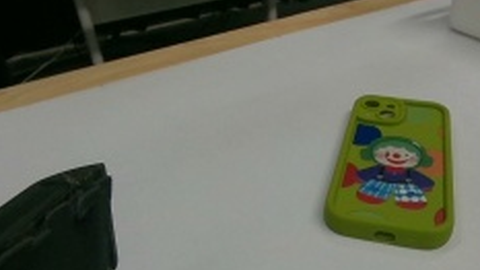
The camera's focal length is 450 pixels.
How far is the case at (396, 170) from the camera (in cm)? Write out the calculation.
Real size ≈ 7.4 cm
Edges: (339, 160), (453, 181)
Apparent size = √((453 − 339)² + (181 − 160)²) = 116 px
Depth = focal length × real size ÷ apparent size = 450 × 7.4 ÷ 116 = 28.7 cm
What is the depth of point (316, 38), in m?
0.503
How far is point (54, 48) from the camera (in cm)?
201.9
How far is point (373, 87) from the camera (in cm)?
40.8
